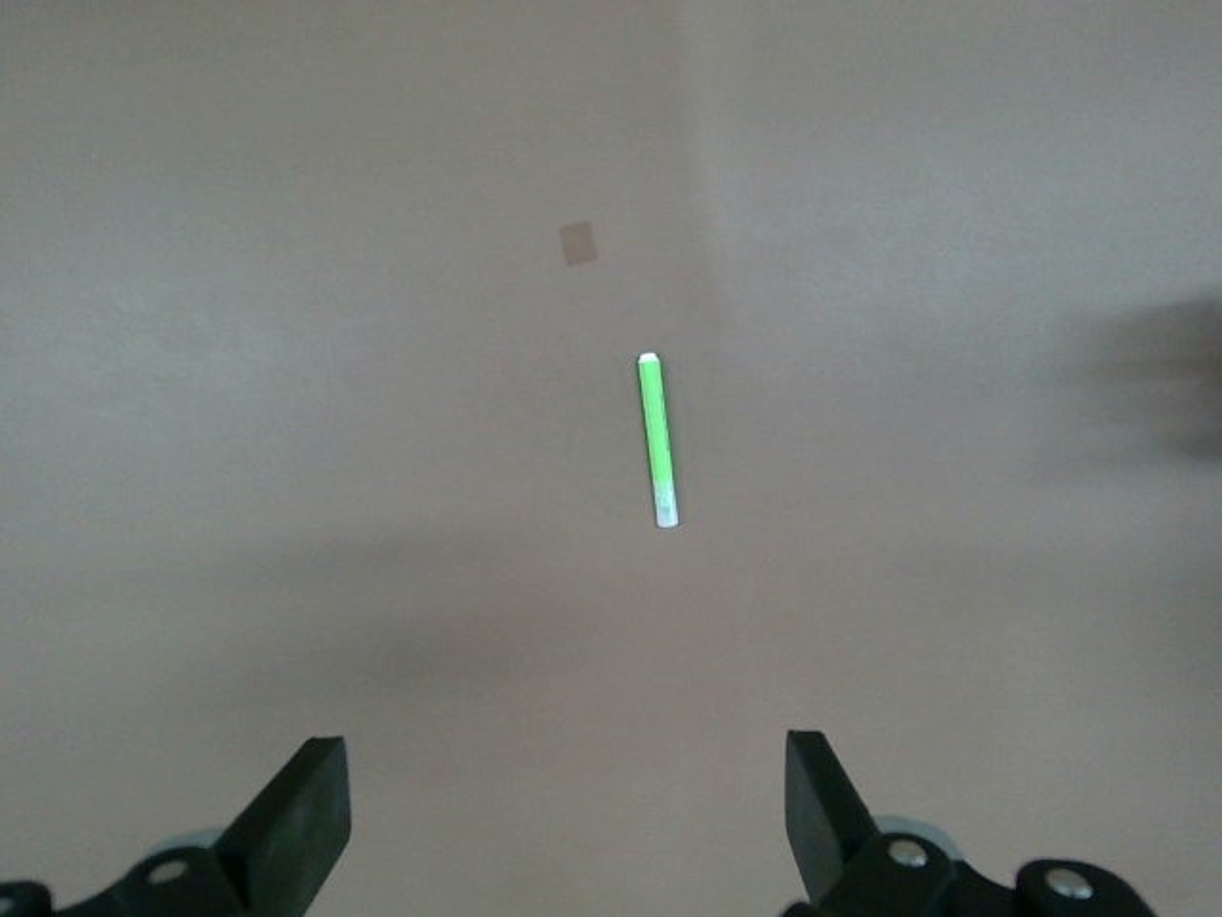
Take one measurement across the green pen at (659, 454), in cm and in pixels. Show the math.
True size ≈ 13.3 cm
Endpoints: (648, 353), (668, 526)
Size in pixels = sqrt((668 - 648)^2 + (526 - 353)^2) = 174 px
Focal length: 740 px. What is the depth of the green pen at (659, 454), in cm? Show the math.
Distance from the camera = focal length * true size / size in pixels = 740 * 13.3 / 174 = 56.6 cm
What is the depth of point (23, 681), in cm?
60.4
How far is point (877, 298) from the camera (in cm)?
55.4
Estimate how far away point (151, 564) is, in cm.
59.0
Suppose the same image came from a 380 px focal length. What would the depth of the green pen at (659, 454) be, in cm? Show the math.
Distance from the camera = focal length * true size / size in pixels = 380 * 13.3 / 174 = 29.0 cm
